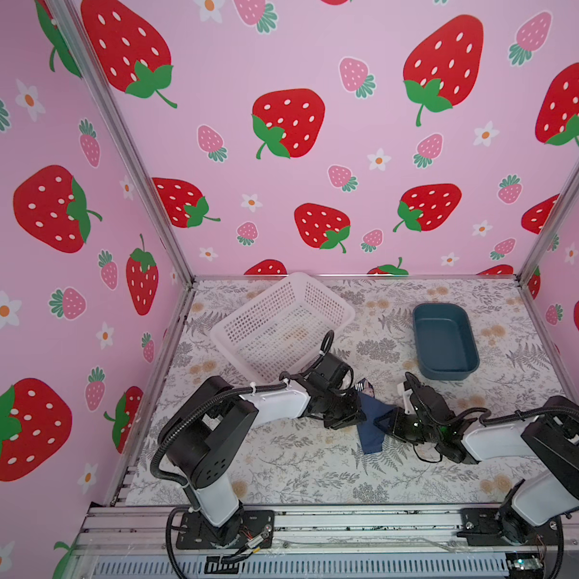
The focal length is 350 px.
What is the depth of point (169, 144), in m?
0.92
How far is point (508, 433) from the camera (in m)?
0.56
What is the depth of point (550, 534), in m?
0.74
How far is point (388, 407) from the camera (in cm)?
92.1
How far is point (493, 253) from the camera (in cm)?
121.9
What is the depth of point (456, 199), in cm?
105.6
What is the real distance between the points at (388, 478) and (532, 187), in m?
0.90
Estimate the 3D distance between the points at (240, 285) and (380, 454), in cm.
72.5
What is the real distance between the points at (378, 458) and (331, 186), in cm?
75.0
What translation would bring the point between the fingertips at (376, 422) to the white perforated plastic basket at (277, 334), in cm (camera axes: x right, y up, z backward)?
-28.2, 21.5, -17.9
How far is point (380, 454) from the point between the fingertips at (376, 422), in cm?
7.8
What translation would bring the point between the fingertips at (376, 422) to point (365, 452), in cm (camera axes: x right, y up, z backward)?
-3.1, -5.8, 4.4
